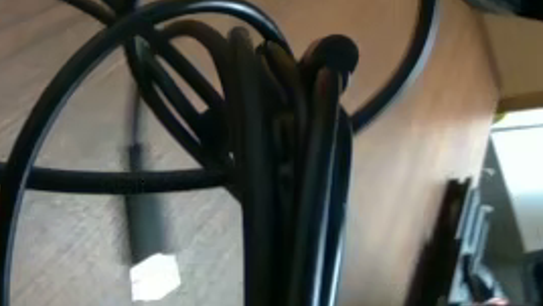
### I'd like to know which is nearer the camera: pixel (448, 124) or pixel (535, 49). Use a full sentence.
Between pixel (448, 124) and pixel (535, 49), the lens is nearest to pixel (448, 124).

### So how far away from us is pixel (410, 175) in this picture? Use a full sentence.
Looking through the camera, pixel (410, 175) is about 0.554 metres away.

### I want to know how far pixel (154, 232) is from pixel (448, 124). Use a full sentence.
Pixel (448, 124) lies at a distance from pixel (154, 232) of about 0.452 metres.

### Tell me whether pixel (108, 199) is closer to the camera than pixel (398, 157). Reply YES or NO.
YES

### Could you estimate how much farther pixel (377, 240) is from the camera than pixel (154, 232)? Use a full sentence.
How much farther pixel (377, 240) is than pixel (154, 232) from the camera: 0.193 metres.

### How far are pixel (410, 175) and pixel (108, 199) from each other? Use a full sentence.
Measured point to point, pixel (410, 175) and pixel (108, 199) are 0.343 metres apart.

